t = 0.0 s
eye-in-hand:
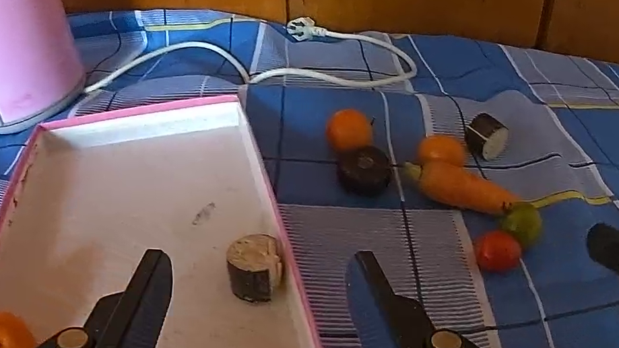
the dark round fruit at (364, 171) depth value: 29.0 centimetres
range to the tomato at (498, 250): 22.0 centimetres
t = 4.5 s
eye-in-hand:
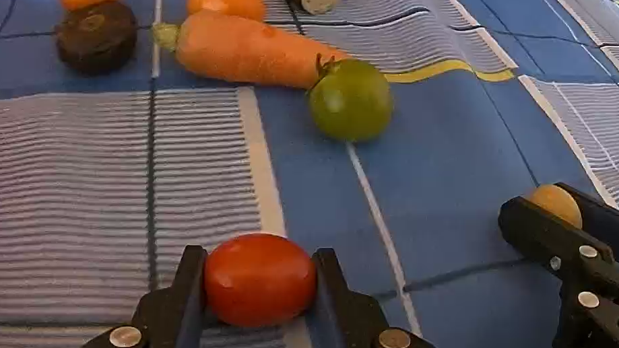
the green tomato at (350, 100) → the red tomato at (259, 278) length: 7.8 centimetres
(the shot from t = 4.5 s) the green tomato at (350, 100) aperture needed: 3.2 centimetres
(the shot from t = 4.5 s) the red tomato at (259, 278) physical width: 3.0 centimetres
